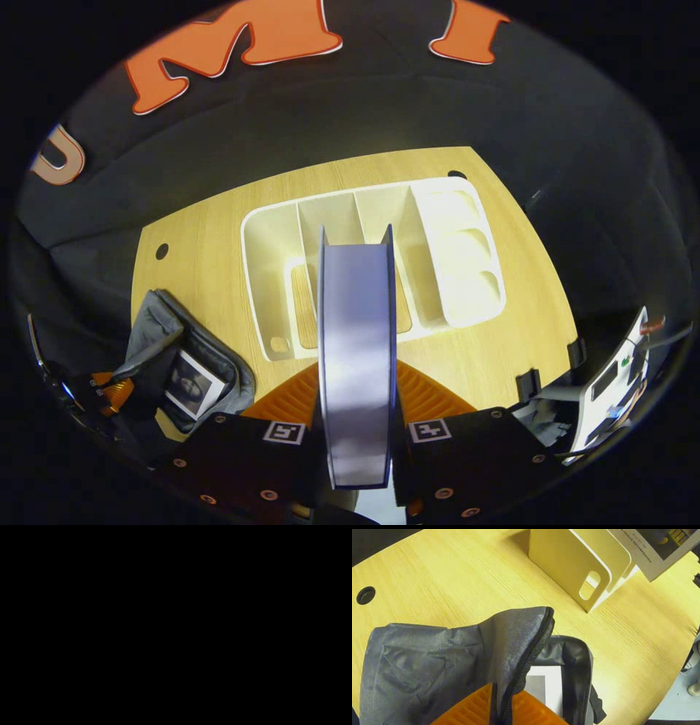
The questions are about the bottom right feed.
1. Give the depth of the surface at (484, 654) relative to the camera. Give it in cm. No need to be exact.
About 35 cm.
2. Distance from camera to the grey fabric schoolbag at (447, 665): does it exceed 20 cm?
Yes.
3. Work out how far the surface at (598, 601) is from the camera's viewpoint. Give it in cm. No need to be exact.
About 45 cm.
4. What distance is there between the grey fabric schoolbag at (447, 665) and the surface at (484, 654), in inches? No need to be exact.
About 3 in.
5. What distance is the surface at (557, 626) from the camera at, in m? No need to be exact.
About 0.43 m.
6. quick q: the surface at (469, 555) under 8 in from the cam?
No.
